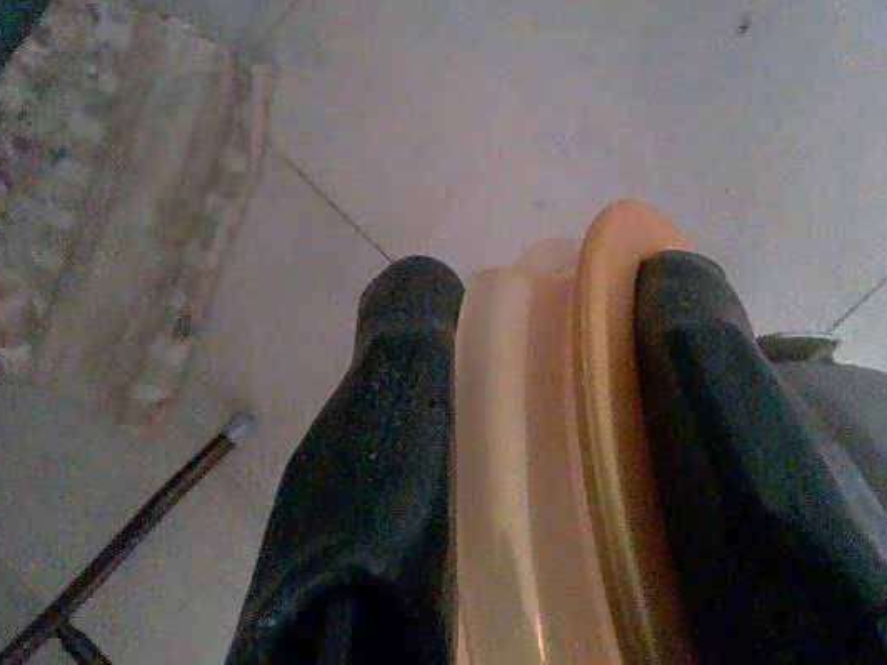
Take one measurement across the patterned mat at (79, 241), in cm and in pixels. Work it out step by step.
Actual size ≈ 38.8 cm
Endpoints: (29, 382), (160, 13)
Apparent size = √((160 - 29)² + (382 - 13)²) = 392 px
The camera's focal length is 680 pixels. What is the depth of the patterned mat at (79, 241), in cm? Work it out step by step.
Depth = focal length · actual size / apparent size = 680 · 38.8 / 392 = 67.3 cm
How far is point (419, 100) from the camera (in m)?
0.63
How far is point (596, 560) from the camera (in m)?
0.07
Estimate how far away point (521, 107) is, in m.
0.62
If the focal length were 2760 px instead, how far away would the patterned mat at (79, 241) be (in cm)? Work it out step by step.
Depth = focal length · actual size / apparent size = 2760 · 38.8 / 392 = 273.2 cm
